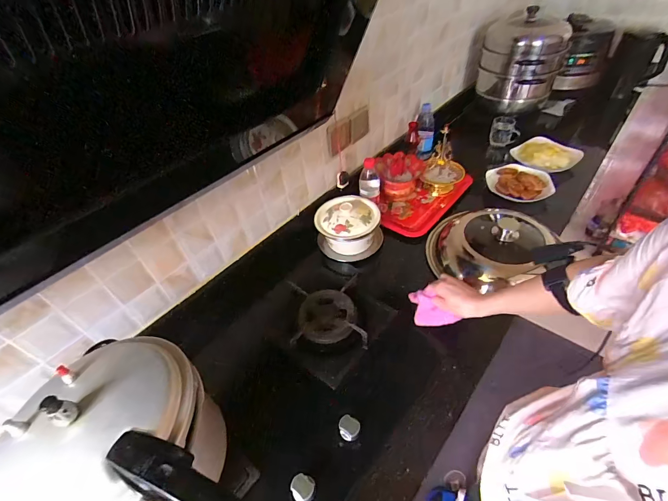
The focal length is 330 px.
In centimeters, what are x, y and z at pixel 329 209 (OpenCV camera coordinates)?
(-1.3, -12.0, 98.1)

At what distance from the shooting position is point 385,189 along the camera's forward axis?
3.567ft

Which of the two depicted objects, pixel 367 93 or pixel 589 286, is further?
pixel 367 93

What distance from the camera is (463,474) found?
1.238m

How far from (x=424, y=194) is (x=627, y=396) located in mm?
951

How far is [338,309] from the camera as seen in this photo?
77.5 centimetres

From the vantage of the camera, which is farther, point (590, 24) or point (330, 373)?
point (590, 24)

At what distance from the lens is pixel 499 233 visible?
845 mm

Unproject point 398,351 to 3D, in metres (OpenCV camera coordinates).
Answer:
(0.143, 0.224, 0.734)

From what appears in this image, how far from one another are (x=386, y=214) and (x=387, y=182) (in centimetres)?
10.4

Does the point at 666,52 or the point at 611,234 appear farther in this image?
the point at 611,234

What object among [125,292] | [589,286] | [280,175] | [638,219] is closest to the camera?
[589,286]

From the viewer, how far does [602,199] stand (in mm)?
1892

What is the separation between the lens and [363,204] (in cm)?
97.0

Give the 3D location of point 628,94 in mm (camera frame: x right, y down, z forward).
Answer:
(1279, -680, 1443)

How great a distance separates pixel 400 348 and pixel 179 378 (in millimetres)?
458

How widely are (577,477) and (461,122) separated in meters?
1.413

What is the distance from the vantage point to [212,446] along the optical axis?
495mm

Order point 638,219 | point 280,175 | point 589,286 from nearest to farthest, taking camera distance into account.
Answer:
1. point 589,286
2. point 280,175
3. point 638,219

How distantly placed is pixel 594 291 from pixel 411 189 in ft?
2.549

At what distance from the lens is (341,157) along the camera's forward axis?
101.9 centimetres

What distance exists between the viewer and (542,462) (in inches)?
12.15

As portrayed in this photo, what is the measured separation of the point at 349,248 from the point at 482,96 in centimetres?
96.7
